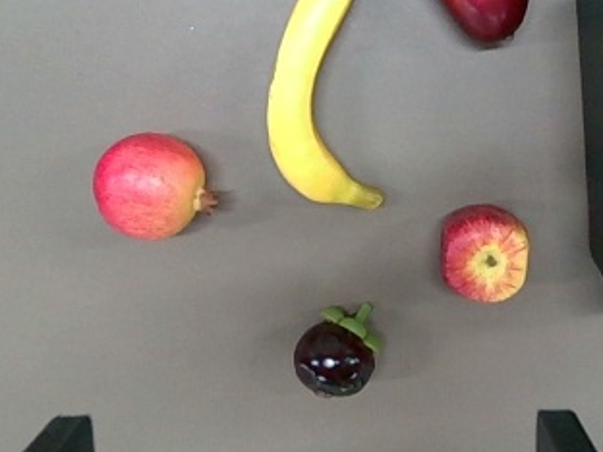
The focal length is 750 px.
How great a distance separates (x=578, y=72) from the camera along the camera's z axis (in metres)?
0.541

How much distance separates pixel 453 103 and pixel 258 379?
27.3 cm

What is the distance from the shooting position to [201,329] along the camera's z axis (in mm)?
622

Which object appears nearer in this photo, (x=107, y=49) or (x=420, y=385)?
(x=107, y=49)

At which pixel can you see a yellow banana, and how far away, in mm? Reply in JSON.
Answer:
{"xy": [304, 80], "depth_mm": 525}

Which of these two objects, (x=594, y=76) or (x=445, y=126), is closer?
(x=594, y=76)

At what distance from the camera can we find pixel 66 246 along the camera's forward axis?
0.612m

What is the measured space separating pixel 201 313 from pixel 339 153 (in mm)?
171

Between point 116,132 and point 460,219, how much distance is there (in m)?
0.268

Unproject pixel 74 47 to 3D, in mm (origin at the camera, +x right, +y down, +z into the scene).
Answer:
(-169, -135, 566)

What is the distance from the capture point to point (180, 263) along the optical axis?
608mm

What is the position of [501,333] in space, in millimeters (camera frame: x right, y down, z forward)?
(162, 86, 603)

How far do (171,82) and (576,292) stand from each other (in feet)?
1.172

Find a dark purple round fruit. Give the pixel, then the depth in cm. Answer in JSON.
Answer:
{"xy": [337, 356], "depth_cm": 56.5}

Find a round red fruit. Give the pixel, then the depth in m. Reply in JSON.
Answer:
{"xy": [149, 186], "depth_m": 0.522}

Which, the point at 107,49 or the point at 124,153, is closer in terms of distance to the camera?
the point at 124,153

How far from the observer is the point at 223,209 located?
1.945ft

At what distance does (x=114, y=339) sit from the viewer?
631mm

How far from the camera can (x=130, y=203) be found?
525 mm

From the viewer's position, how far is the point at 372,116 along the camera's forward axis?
1.847 feet
